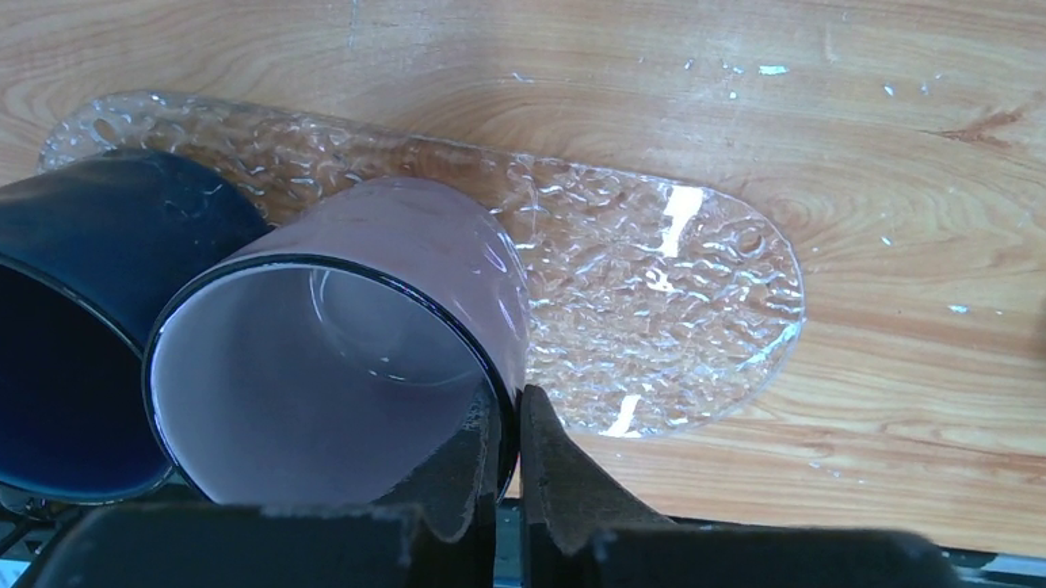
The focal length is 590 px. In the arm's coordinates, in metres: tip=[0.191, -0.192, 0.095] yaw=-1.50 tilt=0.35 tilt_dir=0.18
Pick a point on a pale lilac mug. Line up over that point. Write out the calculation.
Pale lilac mug: pixel (335, 348)
Where the gripper would land: (520, 261)
Gap right in the image ~ -0.061 m
Gap up in the image ~ -0.018 m
Image right, in the arm's axes = (cos(yaw), sin(yaw)) = (cos(-1.50), sin(-1.50)) = (0.071, -0.997)
Image up, in the arm's axes = (-sin(yaw), cos(yaw)) = (0.997, 0.071)
Move = gap right * image right + gap up * image up = -0.061 * (0.071, -0.997) + (-0.018) * (0.997, 0.071) = (-0.022, 0.060) m
New position = tip + move = (0.191, -0.192) + (-0.022, 0.060) = (0.169, -0.132) m
Distance to move = sqrt((-0.022)**2 + 0.060**2) = 0.064 m
Lined up before the move (within 0.02 m)? 0.064 >= 0.02, so no
